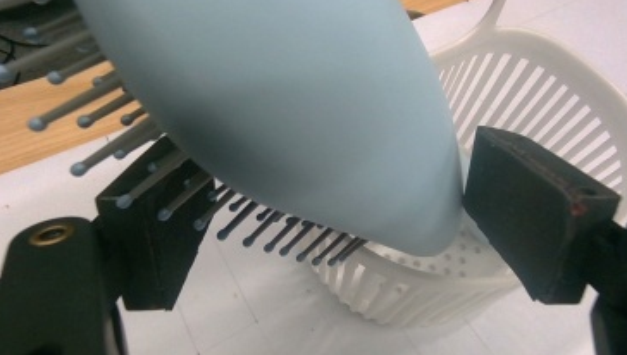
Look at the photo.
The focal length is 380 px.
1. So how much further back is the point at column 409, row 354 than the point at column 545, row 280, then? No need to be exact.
Around 10cm.
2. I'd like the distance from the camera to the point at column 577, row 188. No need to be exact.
Around 7cm.
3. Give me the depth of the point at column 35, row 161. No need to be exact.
Around 25cm.
